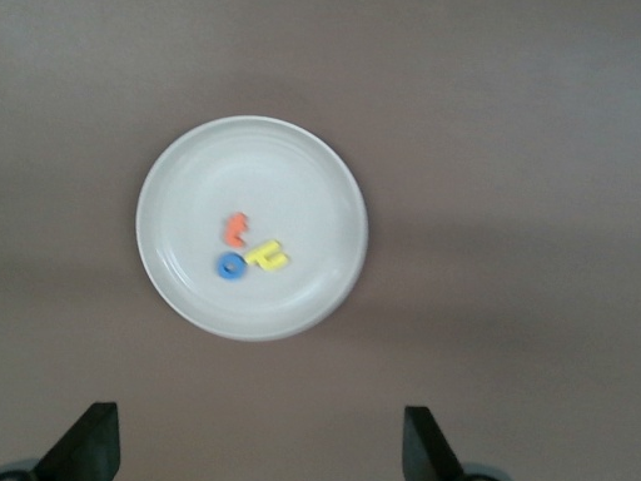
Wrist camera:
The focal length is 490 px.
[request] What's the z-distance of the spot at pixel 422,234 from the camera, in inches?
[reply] Approximately 17.8 inches.
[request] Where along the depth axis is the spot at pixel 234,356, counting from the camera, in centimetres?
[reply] Approximately 47.3 centimetres.
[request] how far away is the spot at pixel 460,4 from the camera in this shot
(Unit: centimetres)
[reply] Approximately 40.4 centimetres.
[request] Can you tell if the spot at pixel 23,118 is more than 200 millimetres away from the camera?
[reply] Yep.
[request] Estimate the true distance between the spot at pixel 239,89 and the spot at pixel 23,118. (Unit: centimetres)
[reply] Approximately 19.1 centimetres.
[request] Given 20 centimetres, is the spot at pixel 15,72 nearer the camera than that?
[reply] Nope.
